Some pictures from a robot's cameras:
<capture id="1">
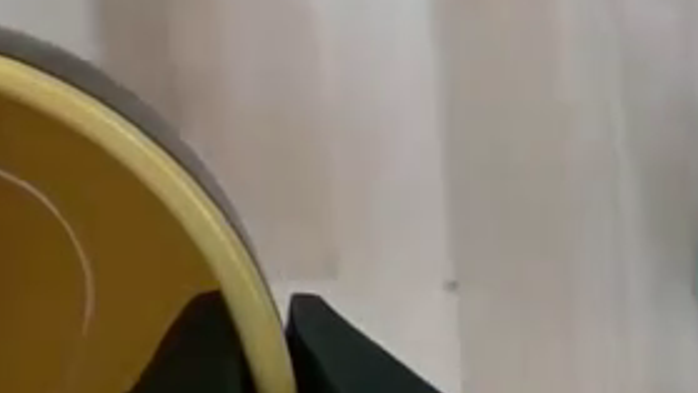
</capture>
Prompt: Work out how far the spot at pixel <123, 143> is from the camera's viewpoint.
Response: About 7.6 cm

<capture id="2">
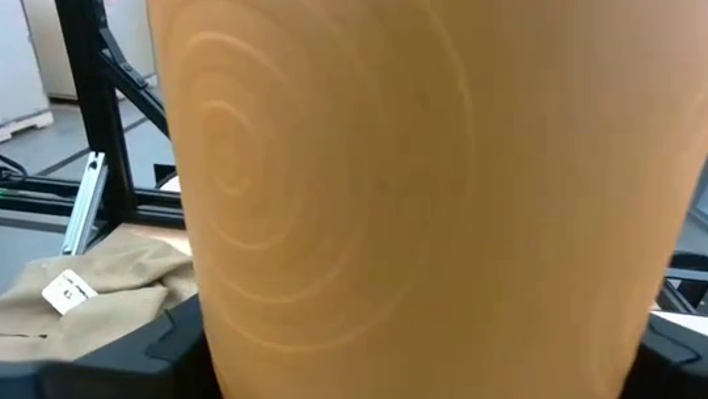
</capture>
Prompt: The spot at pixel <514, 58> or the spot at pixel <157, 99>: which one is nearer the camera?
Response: The spot at pixel <514, 58>

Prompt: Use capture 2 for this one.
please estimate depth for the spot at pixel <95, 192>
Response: About 53.5 cm

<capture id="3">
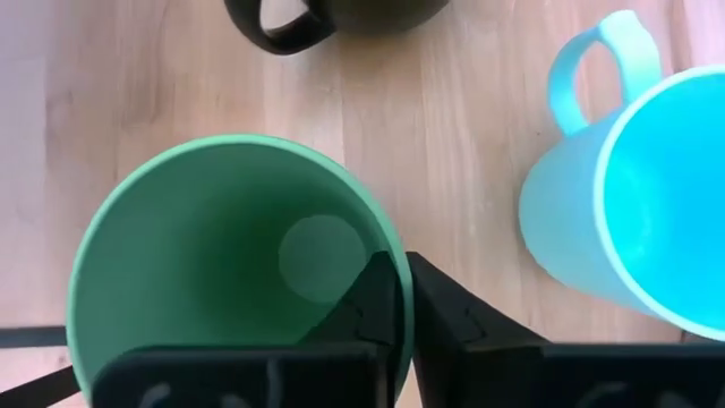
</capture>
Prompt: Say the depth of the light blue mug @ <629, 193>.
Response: About 19.4 cm

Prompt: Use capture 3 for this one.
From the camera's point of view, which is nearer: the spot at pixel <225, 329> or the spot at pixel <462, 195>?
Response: The spot at pixel <225, 329>

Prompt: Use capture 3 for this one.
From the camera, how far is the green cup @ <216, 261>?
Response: About 13.9 cm

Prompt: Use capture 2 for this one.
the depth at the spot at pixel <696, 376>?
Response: About 5.4 cm

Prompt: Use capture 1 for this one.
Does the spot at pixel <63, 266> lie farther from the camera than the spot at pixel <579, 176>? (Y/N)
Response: N

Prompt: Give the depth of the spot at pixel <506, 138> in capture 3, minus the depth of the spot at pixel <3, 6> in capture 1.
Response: -13.2 cm

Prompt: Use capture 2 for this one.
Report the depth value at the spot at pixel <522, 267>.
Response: About 4.6 cm

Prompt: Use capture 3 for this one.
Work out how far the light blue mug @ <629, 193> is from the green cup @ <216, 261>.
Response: About 20.7 cm

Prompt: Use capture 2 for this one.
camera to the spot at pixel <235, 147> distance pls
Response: About 5.0 cm

